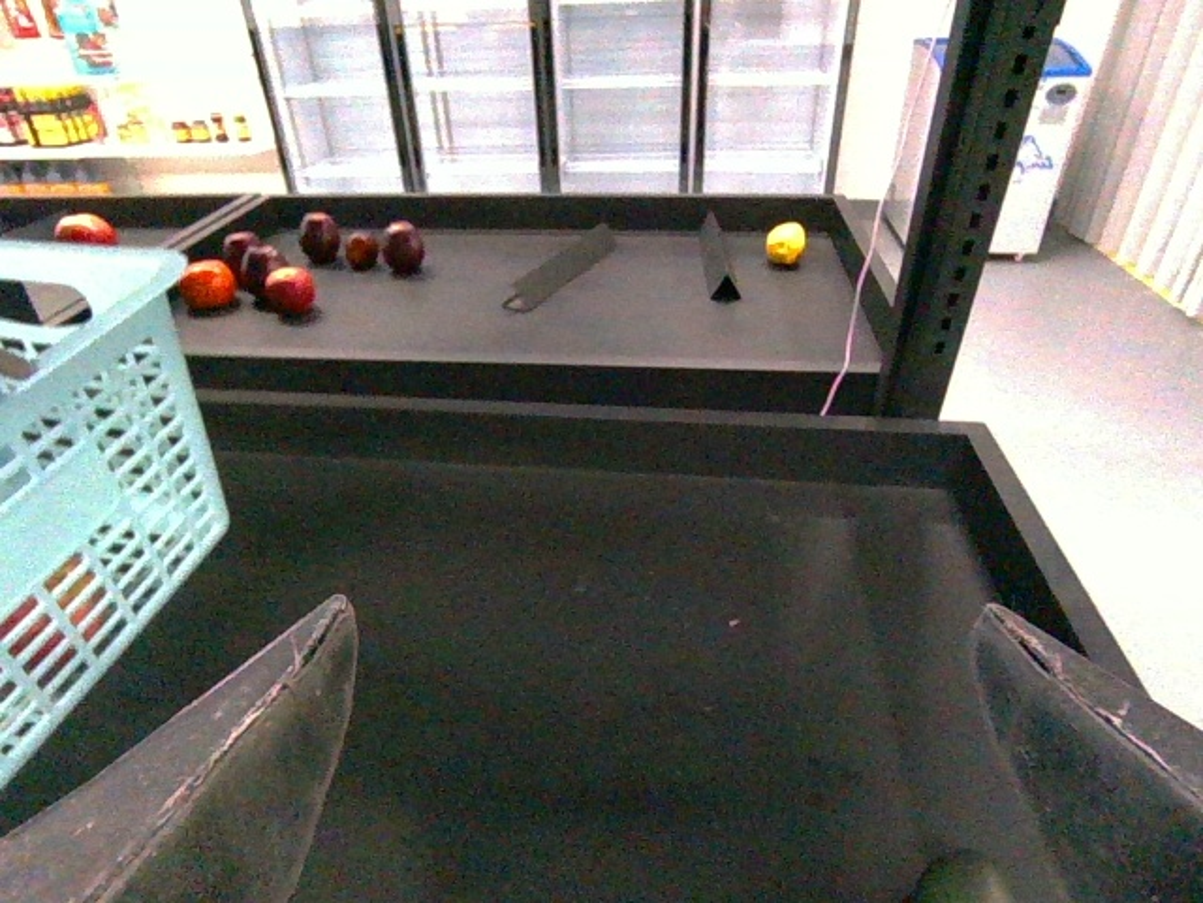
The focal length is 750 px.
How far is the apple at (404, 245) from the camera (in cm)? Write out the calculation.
Actual span ≈ 9.7 cm
Endpoints: (404, 221), (404, 275)
Span in pixels = 275 − 221 = 54 px
Depth = focal length × actual span / span in pixels = 750 × 9.7 / 54 = 134.7 cm
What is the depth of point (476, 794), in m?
0.51
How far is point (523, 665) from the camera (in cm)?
60.0
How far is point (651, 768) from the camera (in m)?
0.52
